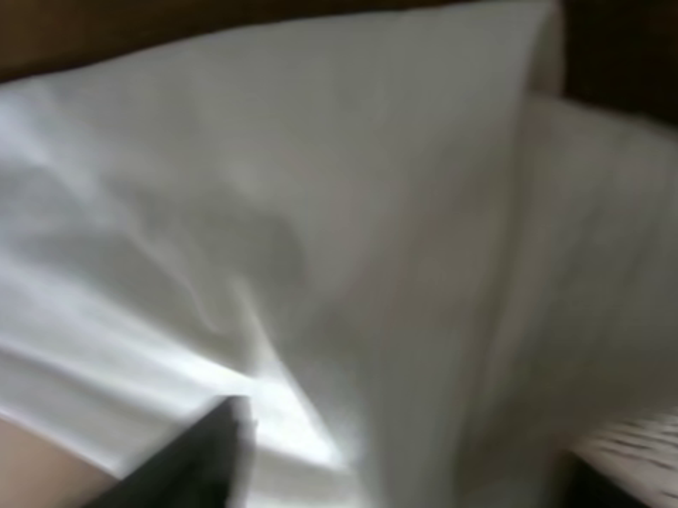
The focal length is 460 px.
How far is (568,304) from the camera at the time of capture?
101 millimetres

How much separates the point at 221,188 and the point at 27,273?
0.384ft

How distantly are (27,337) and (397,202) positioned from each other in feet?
0.648

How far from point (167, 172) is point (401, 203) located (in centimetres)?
8.0

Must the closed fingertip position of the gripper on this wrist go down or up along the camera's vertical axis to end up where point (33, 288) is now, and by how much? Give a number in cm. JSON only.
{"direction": "up", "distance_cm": 2.0}

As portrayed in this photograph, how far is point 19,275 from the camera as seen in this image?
0.666 ft

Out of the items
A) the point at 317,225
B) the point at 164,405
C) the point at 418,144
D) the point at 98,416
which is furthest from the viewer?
the point at 98,416

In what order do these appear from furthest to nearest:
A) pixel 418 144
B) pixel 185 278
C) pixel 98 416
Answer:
pixel 98 416
pixel 185 278
pixel 418 144

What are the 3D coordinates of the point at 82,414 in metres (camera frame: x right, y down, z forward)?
(-0.119, 0.075, 0.220)

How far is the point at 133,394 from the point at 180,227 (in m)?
0.084

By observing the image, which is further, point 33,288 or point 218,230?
point 33,288

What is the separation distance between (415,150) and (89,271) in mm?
138

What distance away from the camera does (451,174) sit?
101 millimetres

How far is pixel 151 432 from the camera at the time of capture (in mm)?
197

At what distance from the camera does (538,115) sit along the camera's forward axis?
0.093m

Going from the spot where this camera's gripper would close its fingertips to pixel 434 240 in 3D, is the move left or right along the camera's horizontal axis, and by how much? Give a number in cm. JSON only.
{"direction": "right", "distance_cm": 1.7}

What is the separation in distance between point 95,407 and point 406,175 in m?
0.185

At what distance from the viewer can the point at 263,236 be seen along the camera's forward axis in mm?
135

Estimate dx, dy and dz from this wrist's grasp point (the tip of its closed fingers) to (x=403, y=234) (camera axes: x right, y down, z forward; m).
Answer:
(0.010, -0.039, 0.017)

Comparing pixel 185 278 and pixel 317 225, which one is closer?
pixel 317 225

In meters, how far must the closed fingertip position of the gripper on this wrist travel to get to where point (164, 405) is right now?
0.119

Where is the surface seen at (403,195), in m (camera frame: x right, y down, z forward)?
(0.016, -0.014, 0.109)

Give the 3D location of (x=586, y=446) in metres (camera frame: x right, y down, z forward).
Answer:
(0.064, 0.050, 0.114)

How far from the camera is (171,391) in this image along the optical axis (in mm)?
178

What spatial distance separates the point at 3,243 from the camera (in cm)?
20.1

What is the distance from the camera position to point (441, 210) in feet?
0.345

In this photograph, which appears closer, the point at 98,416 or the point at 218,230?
the point at 218,230
